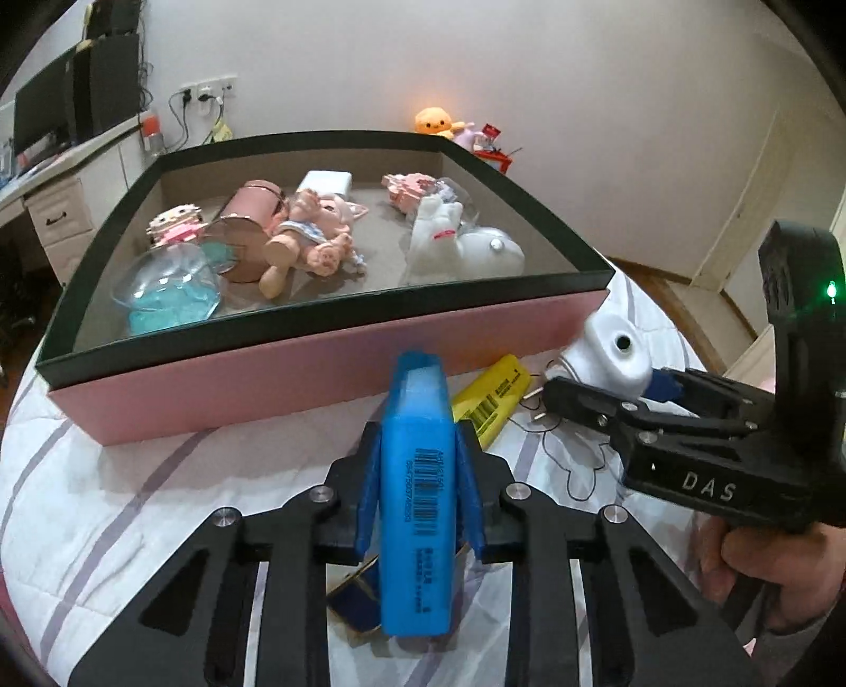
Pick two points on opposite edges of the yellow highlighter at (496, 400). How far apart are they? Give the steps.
Real size ≈ 2.5 cm
Edge pixels: (475, 379), (511, 415)
Size in pixels = √((511 − 475)² + (415 − 379)²) = 51 px
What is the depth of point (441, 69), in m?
0.90
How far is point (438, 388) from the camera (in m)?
0.12
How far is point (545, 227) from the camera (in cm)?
19.7
